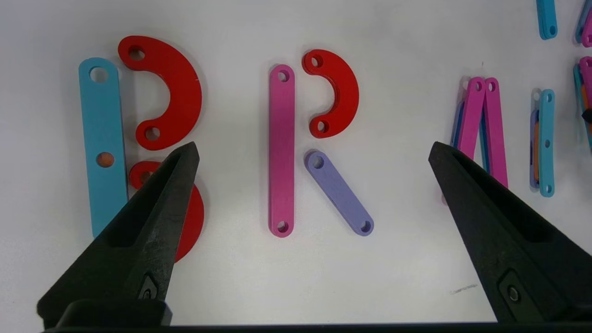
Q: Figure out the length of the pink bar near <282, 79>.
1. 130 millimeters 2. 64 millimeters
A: 1. 130 millimeters
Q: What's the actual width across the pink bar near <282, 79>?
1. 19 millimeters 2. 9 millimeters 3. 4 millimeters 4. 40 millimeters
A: 1. 19 millimeters
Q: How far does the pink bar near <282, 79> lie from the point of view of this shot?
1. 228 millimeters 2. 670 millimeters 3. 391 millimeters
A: 1. 228 millimeters
